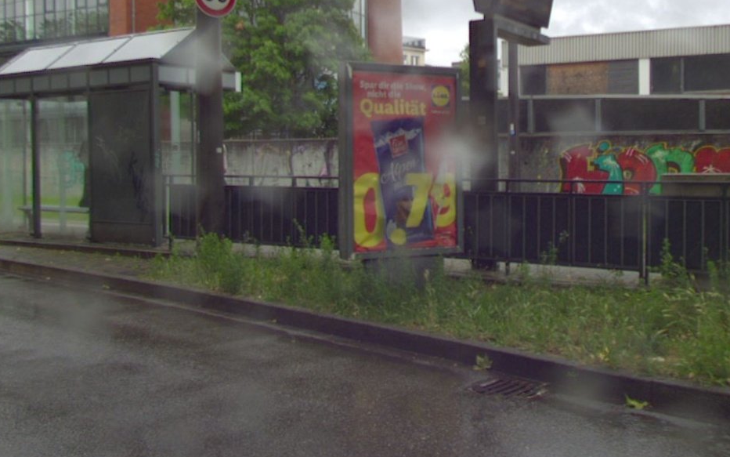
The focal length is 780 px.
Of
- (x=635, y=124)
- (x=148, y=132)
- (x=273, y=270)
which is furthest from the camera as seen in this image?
(x=635, y=124)

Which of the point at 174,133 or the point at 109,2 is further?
the point at 109,2

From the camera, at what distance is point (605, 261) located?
7580mm

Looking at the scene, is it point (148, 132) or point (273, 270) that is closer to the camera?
point (273, 270)

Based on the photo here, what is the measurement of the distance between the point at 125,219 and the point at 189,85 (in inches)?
81.4

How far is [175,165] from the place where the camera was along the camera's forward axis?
37.2 feet

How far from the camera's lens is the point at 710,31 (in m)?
21.6

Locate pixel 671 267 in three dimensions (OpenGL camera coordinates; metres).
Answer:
(2.88, -0.36, -7.26)

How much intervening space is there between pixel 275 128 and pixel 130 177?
22.6 metres

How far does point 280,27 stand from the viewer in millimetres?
35235

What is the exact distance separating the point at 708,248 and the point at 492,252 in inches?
84.6

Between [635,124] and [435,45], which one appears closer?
[435,45]

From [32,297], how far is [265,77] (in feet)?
89.0

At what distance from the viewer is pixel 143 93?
35.9ft

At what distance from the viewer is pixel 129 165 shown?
11156mm

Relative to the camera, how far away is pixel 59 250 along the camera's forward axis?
39.1 ft

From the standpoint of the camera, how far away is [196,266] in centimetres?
904

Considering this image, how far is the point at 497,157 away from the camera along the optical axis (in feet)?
26.9

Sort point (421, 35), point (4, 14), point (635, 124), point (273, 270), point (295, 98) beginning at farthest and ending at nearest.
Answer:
point (4, 14) → point (295, 98) → point (635, 124) → point (273, 270) → point (421, 35)

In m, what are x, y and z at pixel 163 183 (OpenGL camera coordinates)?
(-2.76, 0.61, -10.89)

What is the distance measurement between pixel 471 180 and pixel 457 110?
2.69ft

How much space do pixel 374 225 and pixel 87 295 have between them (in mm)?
4081

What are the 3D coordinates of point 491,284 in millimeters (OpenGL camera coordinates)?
(1303, -551, -8041)
